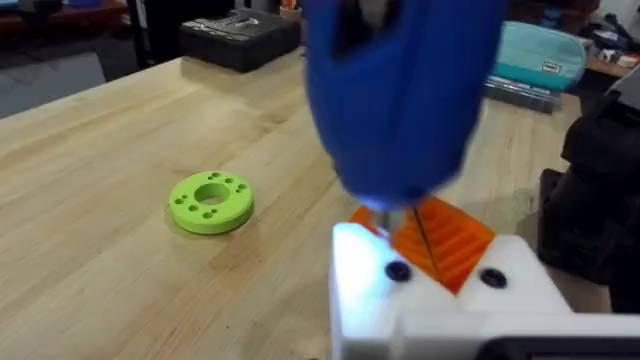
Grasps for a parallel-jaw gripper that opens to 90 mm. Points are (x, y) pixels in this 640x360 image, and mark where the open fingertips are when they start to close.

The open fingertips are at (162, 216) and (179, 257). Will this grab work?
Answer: No

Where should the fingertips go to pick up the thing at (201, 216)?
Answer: [[165, 205], [238, 231]]

